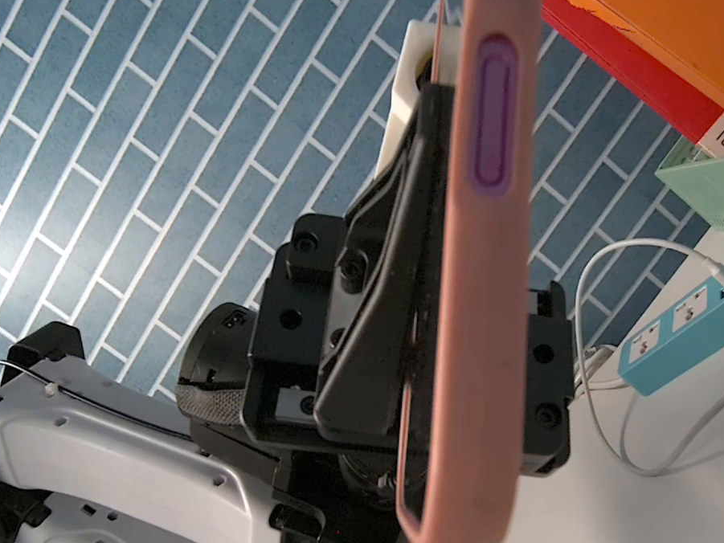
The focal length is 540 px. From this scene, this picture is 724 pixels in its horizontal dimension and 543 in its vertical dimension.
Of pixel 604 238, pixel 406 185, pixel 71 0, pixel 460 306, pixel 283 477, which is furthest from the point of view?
pixel 71 0

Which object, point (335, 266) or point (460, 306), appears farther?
point (335, 266)

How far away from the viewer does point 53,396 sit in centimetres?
35.0

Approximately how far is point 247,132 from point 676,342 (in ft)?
1.64

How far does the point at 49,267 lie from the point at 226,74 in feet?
0.99

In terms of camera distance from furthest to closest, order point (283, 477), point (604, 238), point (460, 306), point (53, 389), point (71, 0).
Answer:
point (71, 0) > point (604, 238) > point (53, 389) > point (283, 477) > point (460, 306)

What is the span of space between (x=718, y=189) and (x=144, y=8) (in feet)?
2.01

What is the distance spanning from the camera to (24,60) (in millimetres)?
688

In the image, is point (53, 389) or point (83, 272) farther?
point (83, 272)

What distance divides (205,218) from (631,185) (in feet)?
1.64

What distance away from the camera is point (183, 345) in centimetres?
69.4

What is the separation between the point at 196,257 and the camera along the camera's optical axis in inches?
26.96

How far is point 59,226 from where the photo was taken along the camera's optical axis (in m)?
0.70

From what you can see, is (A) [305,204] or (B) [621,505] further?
(A) [305,204]

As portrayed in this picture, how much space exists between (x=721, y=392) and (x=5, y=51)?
0.79 m

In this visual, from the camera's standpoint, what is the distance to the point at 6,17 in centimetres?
68.7

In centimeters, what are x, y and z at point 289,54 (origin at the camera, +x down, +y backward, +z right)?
(-22.0, -66.1, -7.6)

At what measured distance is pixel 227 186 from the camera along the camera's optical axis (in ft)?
2.22

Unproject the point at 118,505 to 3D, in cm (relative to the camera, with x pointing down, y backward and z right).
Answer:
(13.7, -33.7, -15.0)

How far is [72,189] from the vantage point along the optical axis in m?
0.69

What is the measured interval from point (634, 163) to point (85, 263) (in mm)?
657

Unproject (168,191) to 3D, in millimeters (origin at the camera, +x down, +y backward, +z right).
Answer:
(-81, -683, -221)

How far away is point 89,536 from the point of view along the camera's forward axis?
36.3 cm
